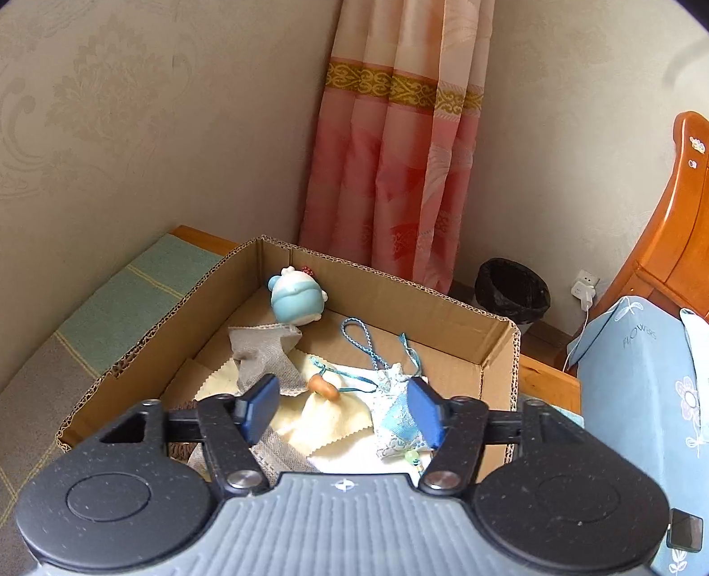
[request] how far away is the small orange bead @ <324, 387> from the camera in this shot
A rough figure will do. Tell me briefly.
[reply] Roughly 0.22m.
[request] how far away is the blue patterned sachet @ <396, 419> from the camera in this shot
A rough figure will do. Tell me briefly.
[reply] Roughly 0.21m.
[request] how far away is pixel <387, 73> from the camera in this shot
A rough figure will do. Tell me briefly.
[reply] Roughly 0.55m.
